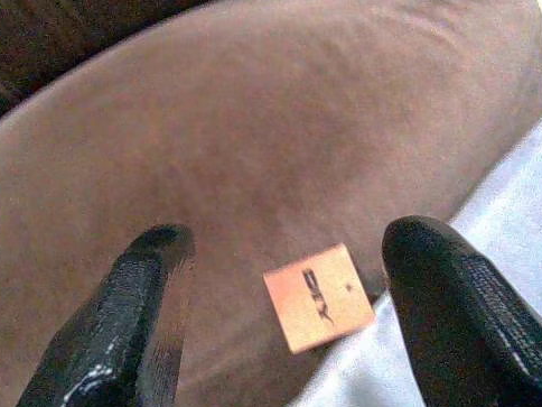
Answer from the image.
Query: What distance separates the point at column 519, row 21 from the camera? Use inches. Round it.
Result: ~13in.
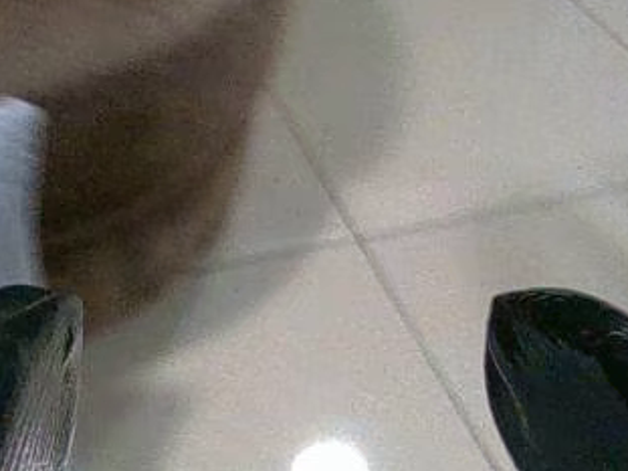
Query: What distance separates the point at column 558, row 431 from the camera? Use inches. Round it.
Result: ~3in.
